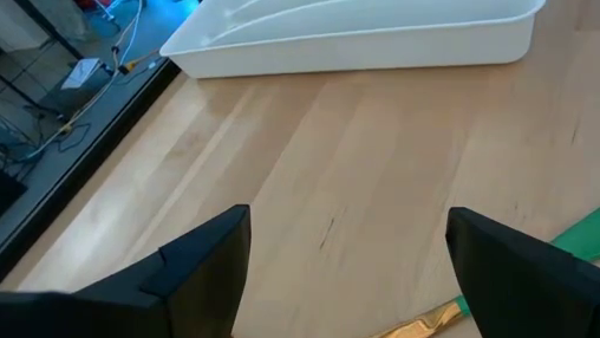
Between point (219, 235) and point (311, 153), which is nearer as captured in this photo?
point (219, 235)

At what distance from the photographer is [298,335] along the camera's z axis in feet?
0.742

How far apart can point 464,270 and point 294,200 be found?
202 millimetres

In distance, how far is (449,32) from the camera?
0.273m

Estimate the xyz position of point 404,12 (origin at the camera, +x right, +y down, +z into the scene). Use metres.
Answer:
(0.089, -0.133, 0.319)

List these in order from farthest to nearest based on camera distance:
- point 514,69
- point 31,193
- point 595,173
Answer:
point 31,193, point 514,69, point 595,173

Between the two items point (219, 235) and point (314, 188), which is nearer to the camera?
point (219, 235)

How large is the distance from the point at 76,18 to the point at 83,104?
943mm

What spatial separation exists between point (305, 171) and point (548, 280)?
24.2 centimetres

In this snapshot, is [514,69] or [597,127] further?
[514,69]

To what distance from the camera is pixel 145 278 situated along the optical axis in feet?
0.219

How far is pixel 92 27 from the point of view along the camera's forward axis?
12.024 ft

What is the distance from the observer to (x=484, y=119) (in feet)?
0.854

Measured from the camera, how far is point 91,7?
12.031ft

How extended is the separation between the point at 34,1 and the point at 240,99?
158.07 inches

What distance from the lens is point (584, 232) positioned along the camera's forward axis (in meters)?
0.192

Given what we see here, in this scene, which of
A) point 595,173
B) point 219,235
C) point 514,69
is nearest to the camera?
point 219,235

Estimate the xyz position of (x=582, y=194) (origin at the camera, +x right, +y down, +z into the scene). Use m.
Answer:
(0.153, 0.014, 0.205)

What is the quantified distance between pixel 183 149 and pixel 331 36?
0.190 m

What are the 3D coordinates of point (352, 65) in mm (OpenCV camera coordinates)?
(47, -94, 343)

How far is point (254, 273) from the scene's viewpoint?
0.265m

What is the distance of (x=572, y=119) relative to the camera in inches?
9.19

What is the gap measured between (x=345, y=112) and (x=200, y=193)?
0.147m
